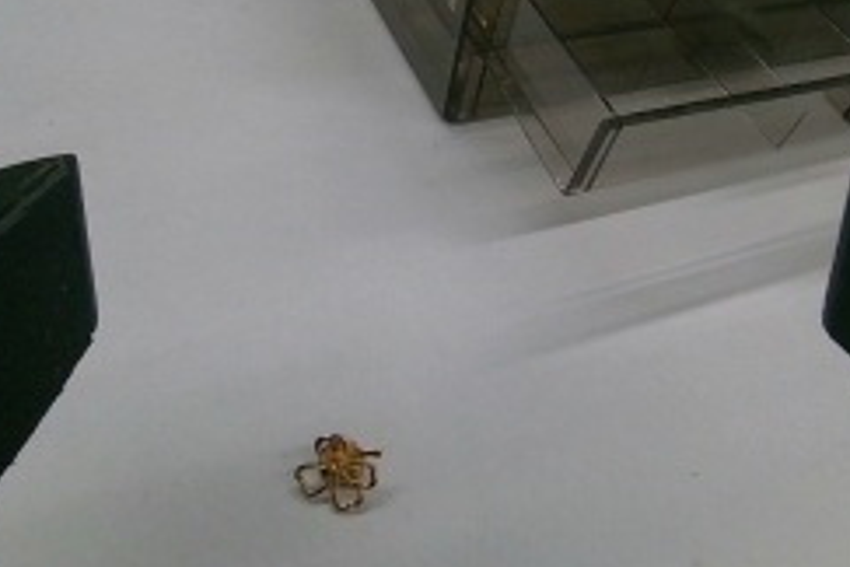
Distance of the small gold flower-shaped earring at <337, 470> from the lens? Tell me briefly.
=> The small gold flower-shaped earring at <337, 470> sits 180 mm from the camera.
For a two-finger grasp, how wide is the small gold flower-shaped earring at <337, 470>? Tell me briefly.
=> The width across the small gold flower-shaped earring at <337, 470> works out to 16 mm.
